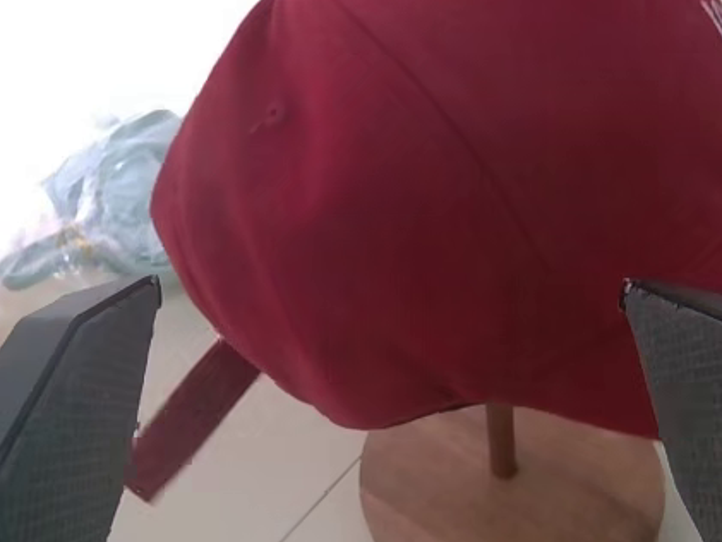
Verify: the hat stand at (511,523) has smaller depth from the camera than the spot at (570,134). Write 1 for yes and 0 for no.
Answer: 0
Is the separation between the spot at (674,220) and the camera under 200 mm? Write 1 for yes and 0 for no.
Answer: 1
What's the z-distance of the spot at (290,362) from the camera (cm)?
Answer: 14.9 cm or so.
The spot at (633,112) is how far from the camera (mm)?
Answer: 125 mm from the camera.
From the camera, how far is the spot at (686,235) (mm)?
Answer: Estimated at 127 mm.
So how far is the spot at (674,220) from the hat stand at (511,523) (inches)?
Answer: Looks like 8.5 in.
